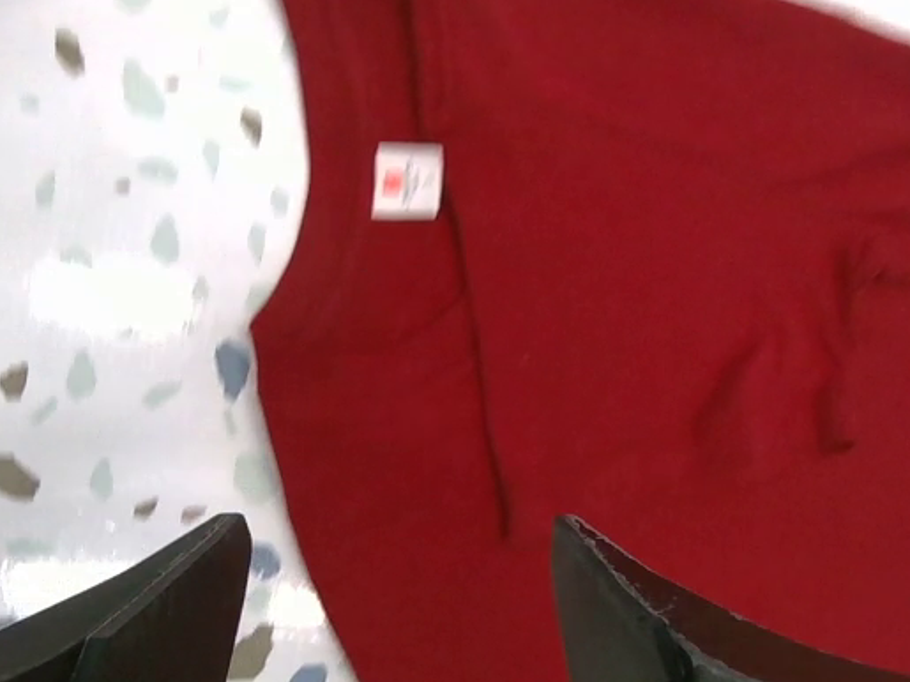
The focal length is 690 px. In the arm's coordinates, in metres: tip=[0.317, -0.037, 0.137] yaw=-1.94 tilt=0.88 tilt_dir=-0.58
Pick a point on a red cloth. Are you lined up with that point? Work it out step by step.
Red cloth: pixel (704, 285)
Spot straight below the gripper: (332, 481)
Gap right in the picture ≈ 0.163 m
Gap up in the picture ≈ 0.085 m
Picture right, in the arm's axes = (cos(yaw), sin(yaw)) = (cos(-1.94), sin(-1.94)) = (-0.361, -0.933)
Picture up, in the arm's axes = (-sin(yaw), cos(yaw)) = (0.933, -0.361)
Move = gap right * picture right + gap up * picture up = 0.163 * (-0.361, -0.933) + 0.085 * (0.933, -0.361) = (0.020, -0.183) m
New position = tip + move = (0.317, -0.037) + (0.020, -0.183) = (0.337, -0.220) m
Distance to move = sqrt(0.020^2 + (-0.183)^2) = 0.184 m
Lined up (within 0.02 m)? 0.184 >= 0.02, so no
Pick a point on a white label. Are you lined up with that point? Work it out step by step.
White label: pixel (410, 170)
Spot straight below the gripper: (332, 481)
Gap right in the picture ≈ 0.029 m
Gap up in the picture ≈ 0.122 m
Picture right, in the arm's axes = (cos(yaw), sin(yaw)) = (cos(-1.94), sin(-1.94)) = (-0.361, -0.933)
Picture up, in the arm's axes = (-sin(yaw), cos(yaw)) = (0.933, -0.361)
Move = gap right * picture right + gap up * picture up = 0.029 * (-0.361, -0.933) + 0.122 * (0.933, -0.361) = (0.103, -0.071) m
New position = tip + move = (0.317, -0.037) + (0.103, -0.071) = (0.420, -0.108) m
Distance to move = sqrt(0.103^2 + (-0.071)^2) = 0.125 m
Lined up (within 0.02 m)? 0.125 >= 0.02, so no
